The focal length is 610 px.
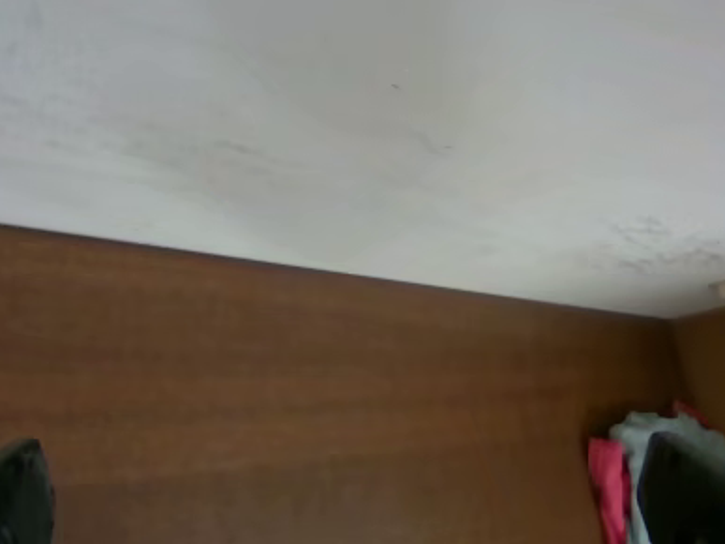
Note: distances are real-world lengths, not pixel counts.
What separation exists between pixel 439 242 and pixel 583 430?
1.233 feet

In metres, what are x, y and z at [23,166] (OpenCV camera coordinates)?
(-0.167, -0.052, 0.294)

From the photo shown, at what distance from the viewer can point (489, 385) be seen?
0.627 meters

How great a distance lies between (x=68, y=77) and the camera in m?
0.234

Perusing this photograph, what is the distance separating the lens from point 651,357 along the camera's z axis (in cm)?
91.2

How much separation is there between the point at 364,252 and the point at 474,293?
215mm

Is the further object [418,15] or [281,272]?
[281,272]

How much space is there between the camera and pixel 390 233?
44.8 centimetres

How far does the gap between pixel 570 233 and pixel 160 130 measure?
343mm

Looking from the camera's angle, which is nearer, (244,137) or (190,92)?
(190,92)

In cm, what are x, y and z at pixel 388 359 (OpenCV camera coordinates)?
(2.3, 7.6, 53.8)

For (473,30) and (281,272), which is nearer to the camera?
(473,30)

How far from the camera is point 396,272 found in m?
0.548

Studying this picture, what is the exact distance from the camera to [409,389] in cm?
54.7

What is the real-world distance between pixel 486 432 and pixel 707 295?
411mm

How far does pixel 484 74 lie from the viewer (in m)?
0.261

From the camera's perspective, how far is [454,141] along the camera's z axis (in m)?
0.321

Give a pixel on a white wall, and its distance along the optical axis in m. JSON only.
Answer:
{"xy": [313, 85], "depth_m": 0.258}
